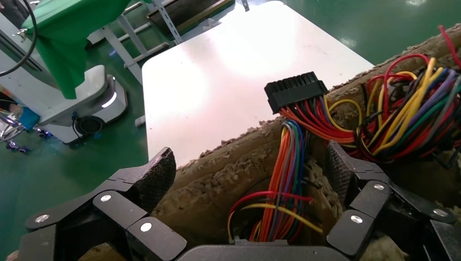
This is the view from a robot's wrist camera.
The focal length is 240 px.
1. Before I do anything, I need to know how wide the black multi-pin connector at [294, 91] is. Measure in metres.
around 0.019 m
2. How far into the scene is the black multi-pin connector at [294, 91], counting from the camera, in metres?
around 0.163 m
